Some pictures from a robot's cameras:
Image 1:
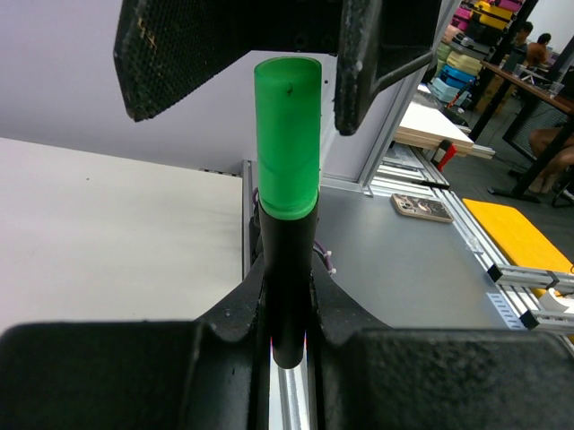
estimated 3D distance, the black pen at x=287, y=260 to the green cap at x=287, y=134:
0.038 m
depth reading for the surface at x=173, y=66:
0.073 m
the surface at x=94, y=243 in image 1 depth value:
0.511 m
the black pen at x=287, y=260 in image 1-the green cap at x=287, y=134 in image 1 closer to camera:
the green cap
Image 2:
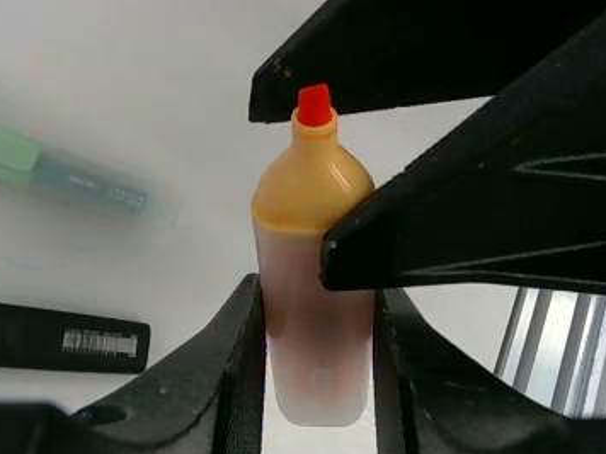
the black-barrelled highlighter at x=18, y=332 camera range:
0.291 m
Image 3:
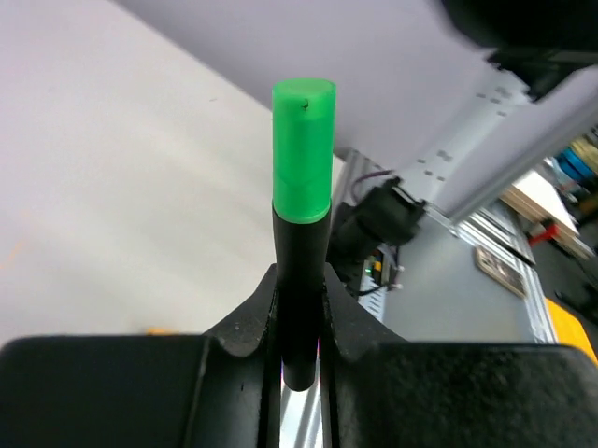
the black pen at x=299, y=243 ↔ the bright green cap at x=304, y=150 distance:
0.027 m
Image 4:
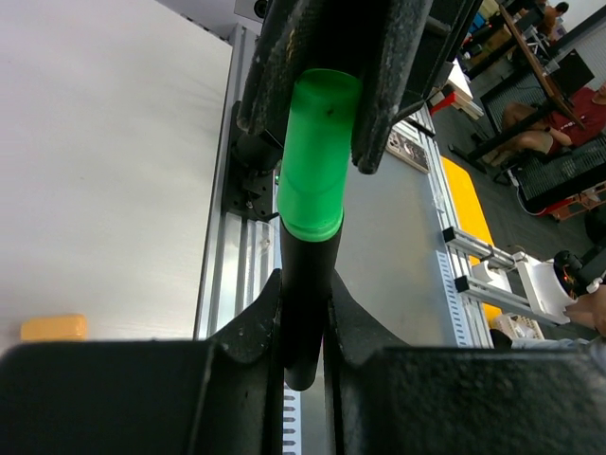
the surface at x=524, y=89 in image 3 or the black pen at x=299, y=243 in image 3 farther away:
the surface at x=524, y=89 in image 3
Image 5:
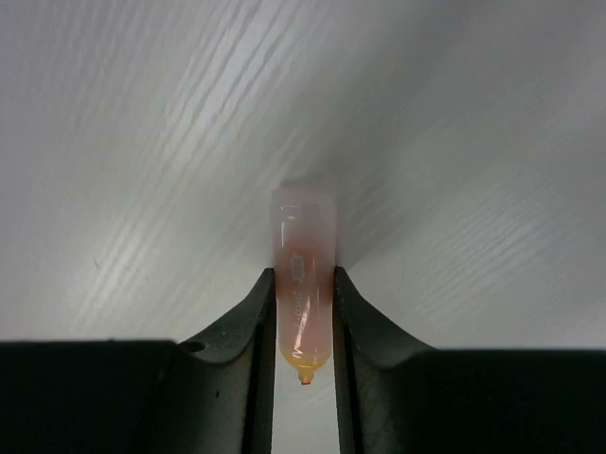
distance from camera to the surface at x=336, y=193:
0.134 m
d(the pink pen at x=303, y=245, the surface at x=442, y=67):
0.074 m
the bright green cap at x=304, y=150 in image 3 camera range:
0.084 m
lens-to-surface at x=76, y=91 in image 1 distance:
0.658 m
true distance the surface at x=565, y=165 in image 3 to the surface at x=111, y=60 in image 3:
4.979 m
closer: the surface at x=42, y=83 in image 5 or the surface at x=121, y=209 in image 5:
the surface at x=42, y=83 in image 5
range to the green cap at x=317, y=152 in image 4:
0.073 m
